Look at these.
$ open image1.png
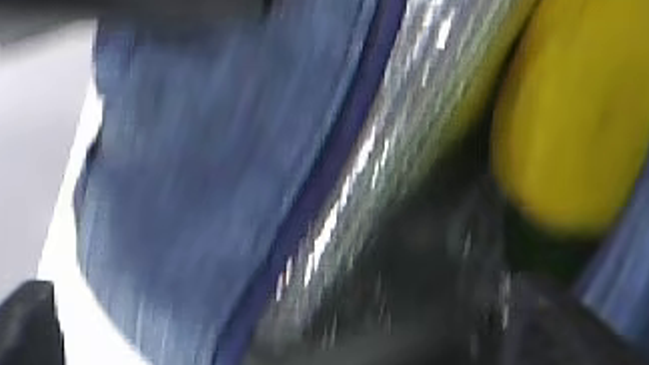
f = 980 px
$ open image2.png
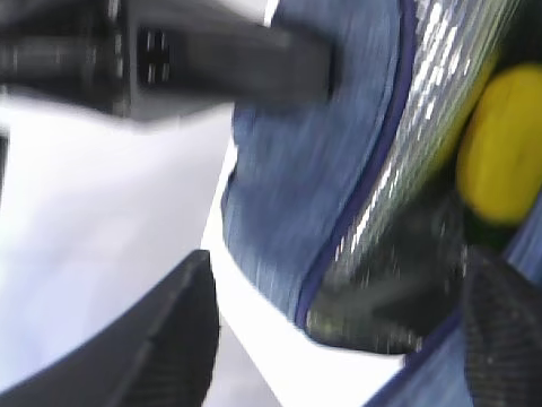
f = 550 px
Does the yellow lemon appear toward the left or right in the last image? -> right
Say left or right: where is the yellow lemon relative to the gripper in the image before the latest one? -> right
